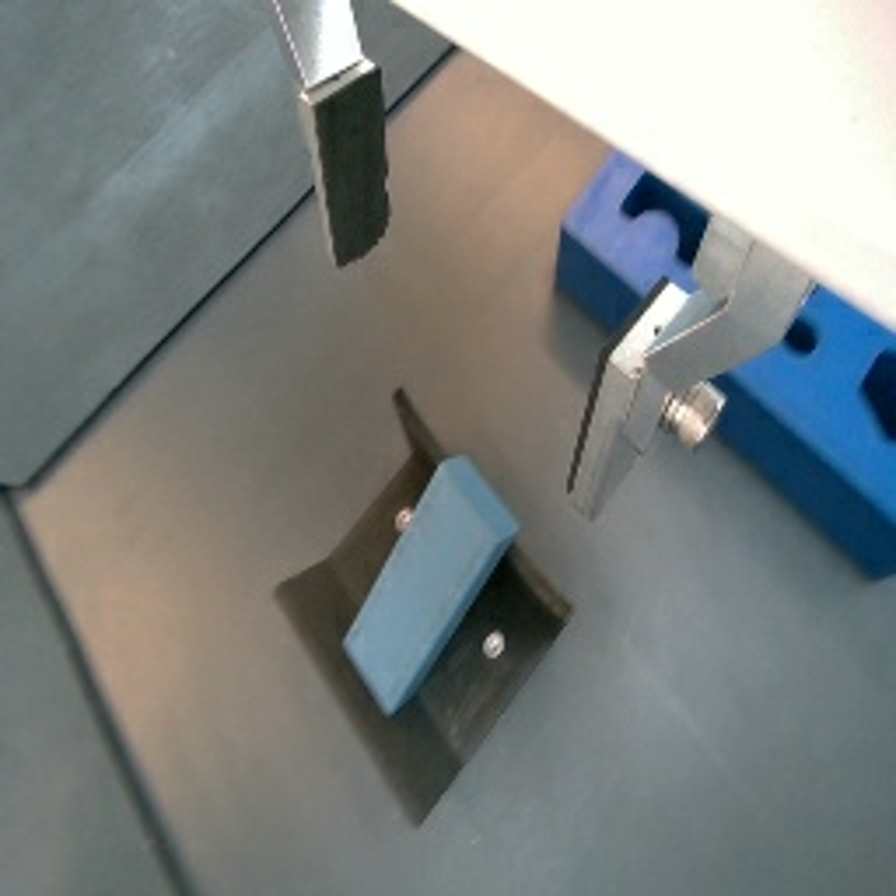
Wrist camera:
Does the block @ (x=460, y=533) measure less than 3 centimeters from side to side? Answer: No
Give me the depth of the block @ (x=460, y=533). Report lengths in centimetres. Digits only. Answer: 25.3
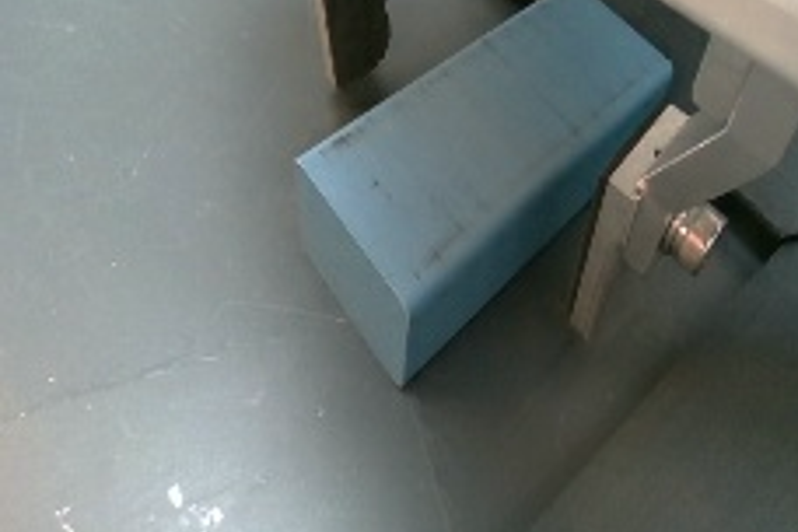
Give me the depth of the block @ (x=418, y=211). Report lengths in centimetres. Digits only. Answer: 11.9
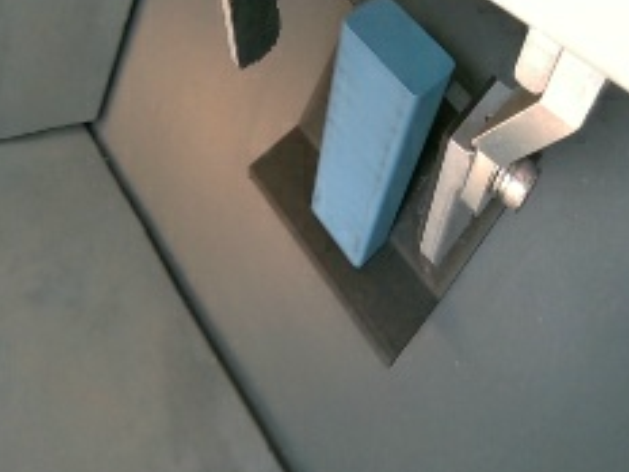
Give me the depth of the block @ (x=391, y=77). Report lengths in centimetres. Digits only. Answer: 15.6
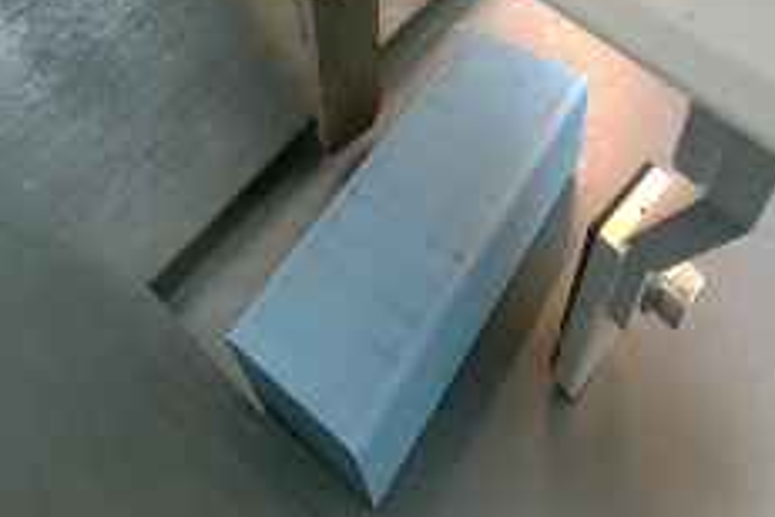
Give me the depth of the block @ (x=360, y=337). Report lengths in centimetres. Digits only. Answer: 11.3
